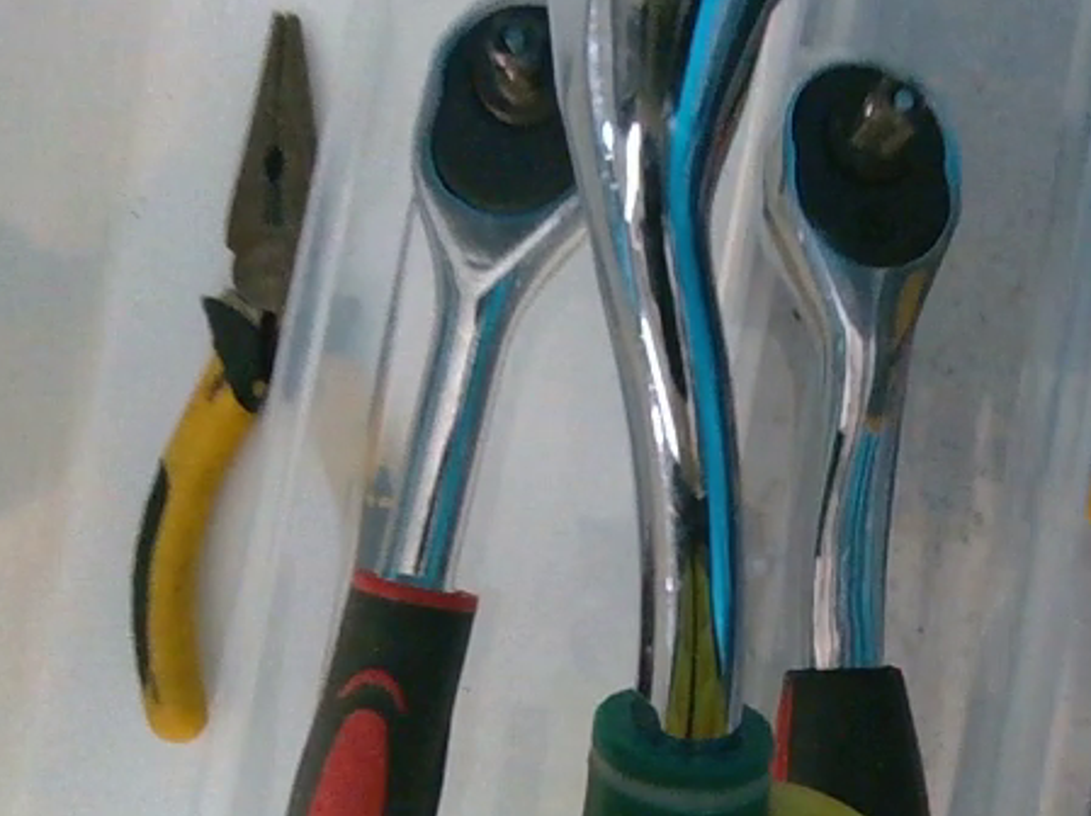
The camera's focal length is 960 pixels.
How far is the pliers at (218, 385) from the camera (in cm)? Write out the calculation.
Real size ~ 16.2 cm
Edges: (152, 726), (291, 16)
Apparent size = sqrt((291 - 152)**2 + (726 - 16)**2) = 723 px
Distance from the camera = focal length * real size / apparent size = 960 * 16.2 / 723 = 21.5 cm
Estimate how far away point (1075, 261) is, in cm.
21.7
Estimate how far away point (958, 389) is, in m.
0.215
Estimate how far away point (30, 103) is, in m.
0.223
